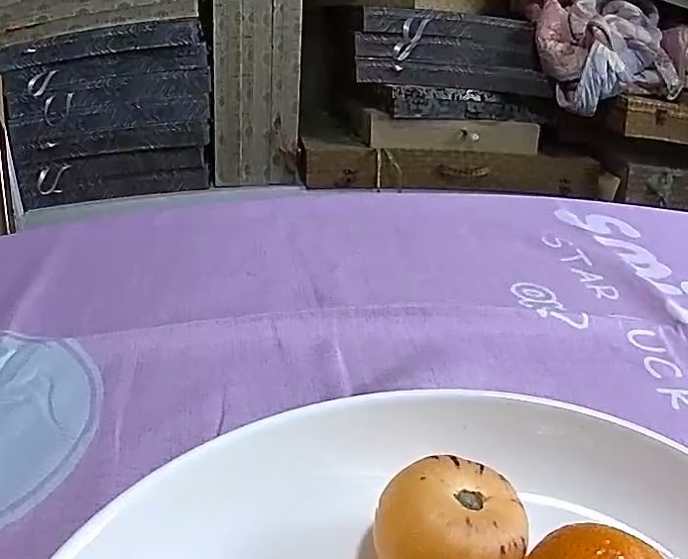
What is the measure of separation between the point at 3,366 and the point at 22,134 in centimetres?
95.5

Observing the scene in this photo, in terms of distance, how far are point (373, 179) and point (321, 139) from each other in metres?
0.134

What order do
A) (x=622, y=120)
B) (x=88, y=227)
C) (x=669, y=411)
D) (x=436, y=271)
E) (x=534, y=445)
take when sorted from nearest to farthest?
(x=534, y=445), (x=669, y=411), (x=436, y=271), (x=88, y=227), (x=622, y=120)

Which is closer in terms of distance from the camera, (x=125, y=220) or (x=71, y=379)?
(x=71, y=379)

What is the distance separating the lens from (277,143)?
1187 mm

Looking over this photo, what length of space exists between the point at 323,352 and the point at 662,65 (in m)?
1.149

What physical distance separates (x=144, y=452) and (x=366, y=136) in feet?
3.358

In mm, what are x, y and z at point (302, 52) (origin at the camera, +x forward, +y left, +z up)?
(1205, 71, 478)

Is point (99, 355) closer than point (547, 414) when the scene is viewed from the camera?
No

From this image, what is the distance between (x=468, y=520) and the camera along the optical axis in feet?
0.482

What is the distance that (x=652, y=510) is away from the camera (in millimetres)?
175

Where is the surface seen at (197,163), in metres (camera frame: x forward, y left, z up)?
(1.167, 0.276, 0.238)

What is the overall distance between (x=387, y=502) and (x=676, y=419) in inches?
7.11

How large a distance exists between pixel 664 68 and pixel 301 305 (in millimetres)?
1118

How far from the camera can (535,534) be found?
0.580 feet

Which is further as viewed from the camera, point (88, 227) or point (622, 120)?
point (622, 120)

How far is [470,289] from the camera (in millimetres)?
353

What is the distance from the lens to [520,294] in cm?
35.4

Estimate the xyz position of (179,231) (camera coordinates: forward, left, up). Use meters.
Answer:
(0.421, 0.113, 0.037)

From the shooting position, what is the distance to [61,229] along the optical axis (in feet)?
1.448

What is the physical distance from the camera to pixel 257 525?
0.541 ft

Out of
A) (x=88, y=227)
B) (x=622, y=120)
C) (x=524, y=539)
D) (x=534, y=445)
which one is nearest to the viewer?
(x=524, y=539)

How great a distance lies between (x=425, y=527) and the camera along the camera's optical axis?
0.481ft
